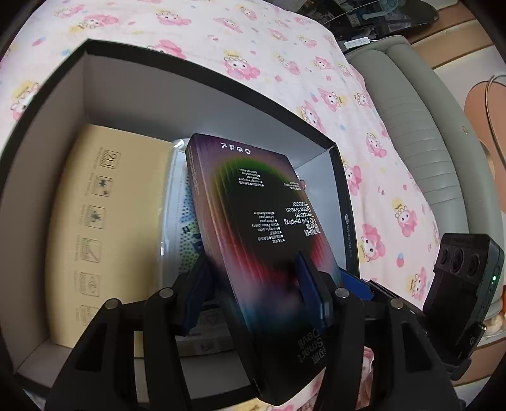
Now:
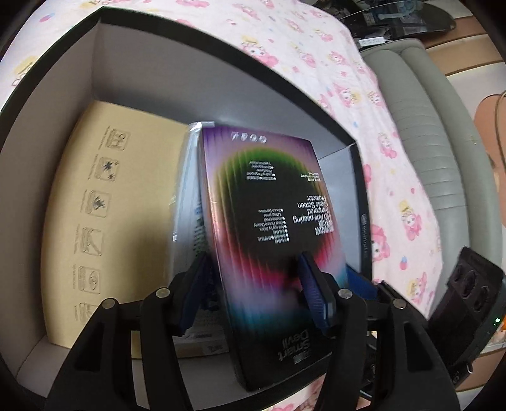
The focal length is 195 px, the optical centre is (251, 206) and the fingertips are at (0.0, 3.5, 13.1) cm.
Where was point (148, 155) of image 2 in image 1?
[137, 172]
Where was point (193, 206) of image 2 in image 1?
[178, 216]
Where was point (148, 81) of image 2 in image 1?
[133, 105]
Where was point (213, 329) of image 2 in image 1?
[202, 329]
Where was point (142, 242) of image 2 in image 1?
[135, 250]
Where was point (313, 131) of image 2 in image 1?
[294, 140]
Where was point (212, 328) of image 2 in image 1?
[201, 327]
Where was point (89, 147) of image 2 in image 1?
[85, 167]
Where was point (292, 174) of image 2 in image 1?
[276, 182]
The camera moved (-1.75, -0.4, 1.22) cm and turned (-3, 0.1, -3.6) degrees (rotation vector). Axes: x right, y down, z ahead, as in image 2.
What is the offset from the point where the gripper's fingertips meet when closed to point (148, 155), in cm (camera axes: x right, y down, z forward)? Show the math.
In image 1: (137, 172)
Lens distortion: too large to triangulate
Depth ≈ 14.1 cm
Right of the camera ≈ -8.6 cm
Down from the camera ≈ -4.2 cm
Offset = (right, down, depth) - fingertips = (-8.6, -4.2, 14.1) - (0.0, 3.5, 13.1) = (-8.6, -7.7, 1.0) cm
Would the fingertips close on that exact spot? no
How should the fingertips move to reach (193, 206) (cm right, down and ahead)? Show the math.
In image 1: (178, 216)
Lens distortion: too large to triangulate
Depth ≈ 14.3 cm
Right of the camera ≈ -4.5 cm
Down from the camera ≈ 0.0 cm
Offset = (right, down, depth) - fingertips = (-4.5, 0.0, 14.3) - (0.0, 3.5, 13.1) = (-4.5, -3.5, 1.2) cm
Would the fingertips close on that exact spot? no
